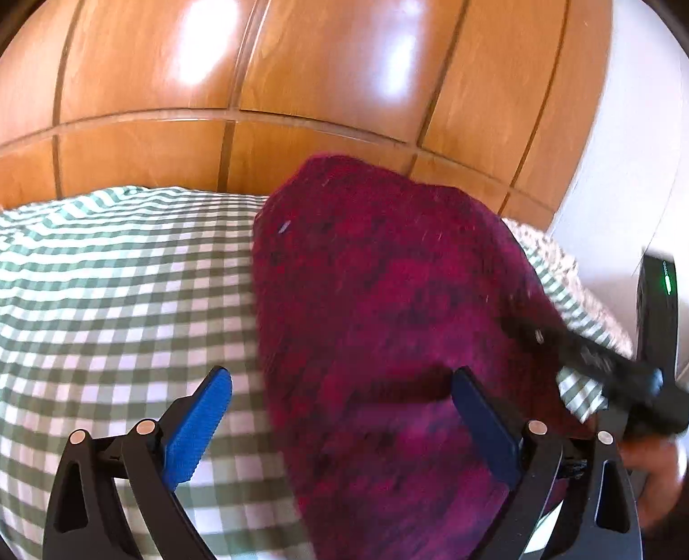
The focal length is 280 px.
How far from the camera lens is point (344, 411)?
0.10 meters

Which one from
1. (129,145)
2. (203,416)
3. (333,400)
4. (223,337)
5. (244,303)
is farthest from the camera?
(129,145)

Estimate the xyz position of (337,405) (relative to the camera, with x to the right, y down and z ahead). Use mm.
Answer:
(-3, 50, 103)

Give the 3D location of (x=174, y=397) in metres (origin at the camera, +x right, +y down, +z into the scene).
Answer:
(-0.109, 0.074, 0.143)

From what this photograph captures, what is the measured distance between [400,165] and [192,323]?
55.8cm

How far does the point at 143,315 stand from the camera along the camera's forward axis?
0.607 feet

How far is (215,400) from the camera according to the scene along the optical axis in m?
0.09

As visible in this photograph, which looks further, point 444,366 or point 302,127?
point 302,127

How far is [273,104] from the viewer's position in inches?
16.59

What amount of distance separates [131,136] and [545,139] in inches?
42.53

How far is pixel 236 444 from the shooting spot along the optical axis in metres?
0.13

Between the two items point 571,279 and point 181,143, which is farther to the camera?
point 571,279

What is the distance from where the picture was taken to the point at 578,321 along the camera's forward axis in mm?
435

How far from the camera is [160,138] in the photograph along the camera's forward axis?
0.38 meters

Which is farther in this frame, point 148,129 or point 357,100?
point 357,100

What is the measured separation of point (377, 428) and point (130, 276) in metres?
0.26

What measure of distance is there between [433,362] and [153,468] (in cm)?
11.2

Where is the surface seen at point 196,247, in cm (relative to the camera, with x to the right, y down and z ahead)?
(-16.3, -3.8, 27.7)

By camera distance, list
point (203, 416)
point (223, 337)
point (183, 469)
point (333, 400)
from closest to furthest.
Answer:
point (183, 469) → point (203, 416) → point (333, 400) → point (223, 337)

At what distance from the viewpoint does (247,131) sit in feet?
1.44

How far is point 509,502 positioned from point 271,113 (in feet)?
1.83

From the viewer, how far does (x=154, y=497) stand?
36mm

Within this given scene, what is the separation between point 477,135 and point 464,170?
107mm
